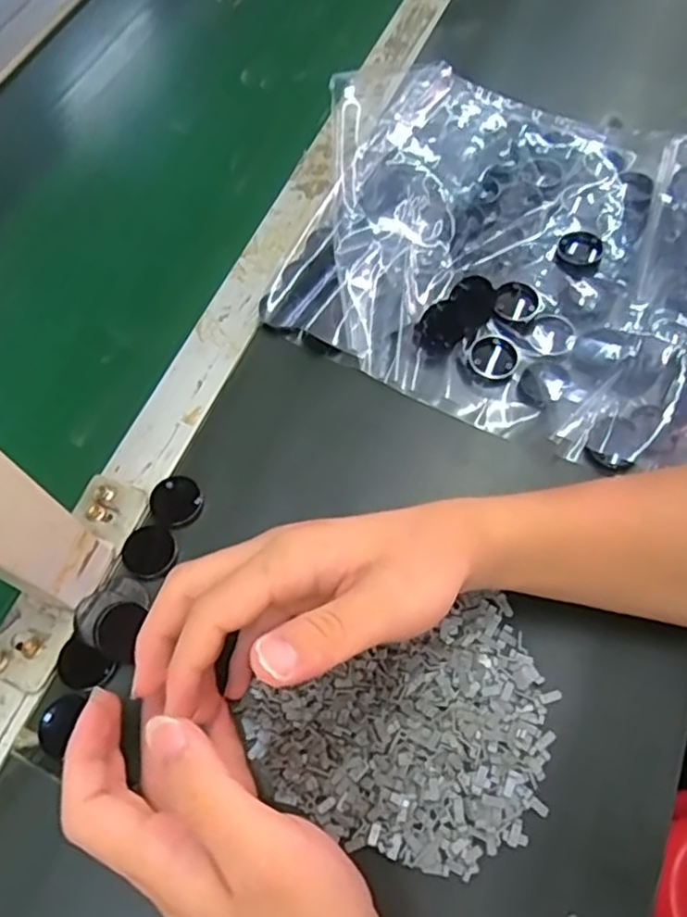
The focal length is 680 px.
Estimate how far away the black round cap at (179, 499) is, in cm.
40.0
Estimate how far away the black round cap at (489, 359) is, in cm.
43.3
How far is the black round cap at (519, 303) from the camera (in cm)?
44.2
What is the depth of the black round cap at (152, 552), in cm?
38.9
